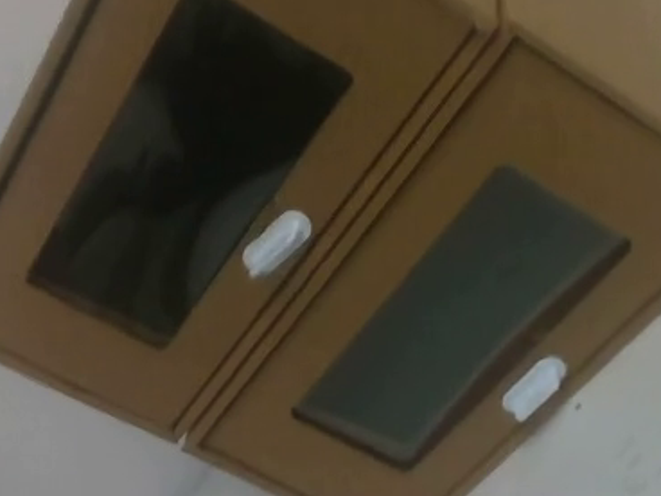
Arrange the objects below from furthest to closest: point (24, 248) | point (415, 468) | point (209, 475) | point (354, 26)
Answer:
point (209, 475), point (415, 468), point (24, 248), point (354, 26)

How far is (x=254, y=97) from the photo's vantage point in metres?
0.442

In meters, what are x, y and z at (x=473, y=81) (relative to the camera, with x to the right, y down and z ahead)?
(0.057, -0.066, 0.432)

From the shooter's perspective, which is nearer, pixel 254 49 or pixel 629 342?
pixel 254 49

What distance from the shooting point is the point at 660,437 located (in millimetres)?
455

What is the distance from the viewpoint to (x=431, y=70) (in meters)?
0.430

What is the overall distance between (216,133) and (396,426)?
192mm

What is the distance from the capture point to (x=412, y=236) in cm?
48.0

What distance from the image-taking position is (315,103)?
0.442m

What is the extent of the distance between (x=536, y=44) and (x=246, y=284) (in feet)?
0.555

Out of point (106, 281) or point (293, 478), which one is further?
point (293, 478)

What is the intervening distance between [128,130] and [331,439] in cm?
20.4

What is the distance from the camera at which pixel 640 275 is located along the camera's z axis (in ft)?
1.607

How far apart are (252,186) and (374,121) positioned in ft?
0.202

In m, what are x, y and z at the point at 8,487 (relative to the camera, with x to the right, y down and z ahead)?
(-0.310, 0.232, 1.059)

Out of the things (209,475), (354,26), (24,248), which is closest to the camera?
(354,26)

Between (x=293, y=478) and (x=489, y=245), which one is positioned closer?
(x=489, y=245)

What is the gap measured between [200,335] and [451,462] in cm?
15.4

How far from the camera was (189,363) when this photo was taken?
0.531 m

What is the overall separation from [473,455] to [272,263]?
0.166m

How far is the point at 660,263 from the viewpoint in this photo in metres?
0.485

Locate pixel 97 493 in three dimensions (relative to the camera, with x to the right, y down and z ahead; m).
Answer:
(-0.226, 0.240, 1.064)

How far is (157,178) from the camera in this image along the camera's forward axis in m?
0.467
